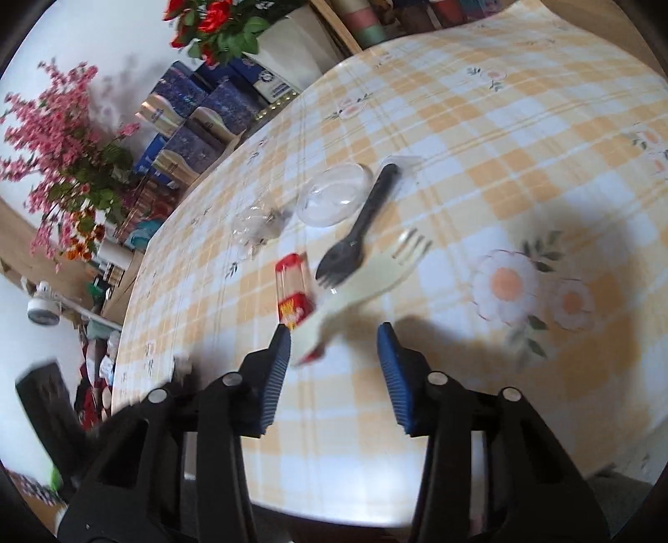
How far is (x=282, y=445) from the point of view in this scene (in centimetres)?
13.3

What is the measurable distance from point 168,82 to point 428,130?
731 mm

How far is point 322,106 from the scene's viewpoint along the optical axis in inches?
13.38

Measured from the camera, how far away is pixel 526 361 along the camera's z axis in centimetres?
8.7

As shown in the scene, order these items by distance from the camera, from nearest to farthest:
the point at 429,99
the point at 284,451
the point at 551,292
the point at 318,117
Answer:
the point at 551,292
the point at 284,451
the point at 429,99
the point at 318,117

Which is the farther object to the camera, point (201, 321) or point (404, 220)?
point (201, 321)

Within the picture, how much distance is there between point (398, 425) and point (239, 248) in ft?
0.75

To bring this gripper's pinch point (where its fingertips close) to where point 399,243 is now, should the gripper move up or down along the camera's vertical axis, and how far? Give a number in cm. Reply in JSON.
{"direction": "up", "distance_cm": 5.1}

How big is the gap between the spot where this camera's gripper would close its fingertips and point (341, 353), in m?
0.02

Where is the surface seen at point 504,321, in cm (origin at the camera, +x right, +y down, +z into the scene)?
(8.1, 2.6, 10.2)

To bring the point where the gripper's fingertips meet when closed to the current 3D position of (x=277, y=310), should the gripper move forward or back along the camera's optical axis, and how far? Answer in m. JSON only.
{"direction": "forward", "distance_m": 0.060}

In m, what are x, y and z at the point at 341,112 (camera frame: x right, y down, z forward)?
(0.009, -0.203, 0.293)

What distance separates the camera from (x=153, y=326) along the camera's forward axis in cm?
33.3

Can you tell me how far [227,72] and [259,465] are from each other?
0.85m

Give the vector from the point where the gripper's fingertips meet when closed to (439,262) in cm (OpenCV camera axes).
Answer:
(5.8, -3.9, 0.7)

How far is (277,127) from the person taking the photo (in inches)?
15.74

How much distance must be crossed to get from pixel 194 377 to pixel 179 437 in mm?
186

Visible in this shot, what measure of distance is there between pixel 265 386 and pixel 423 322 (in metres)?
0.09

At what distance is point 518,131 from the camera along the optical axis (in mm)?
137

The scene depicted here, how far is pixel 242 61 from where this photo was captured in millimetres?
519

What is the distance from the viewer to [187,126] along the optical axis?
581 mm

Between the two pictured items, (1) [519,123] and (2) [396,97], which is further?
(2) [396,97]

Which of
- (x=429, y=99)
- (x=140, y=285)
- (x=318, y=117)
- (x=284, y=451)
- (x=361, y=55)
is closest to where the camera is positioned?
(x=284, y=451)

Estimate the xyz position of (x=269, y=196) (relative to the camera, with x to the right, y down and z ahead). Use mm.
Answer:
(-73, -80, 279)

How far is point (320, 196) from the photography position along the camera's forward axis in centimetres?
22.3

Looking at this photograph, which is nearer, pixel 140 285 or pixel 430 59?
pixel 430 59

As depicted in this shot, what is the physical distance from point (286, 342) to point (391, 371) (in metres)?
0.05
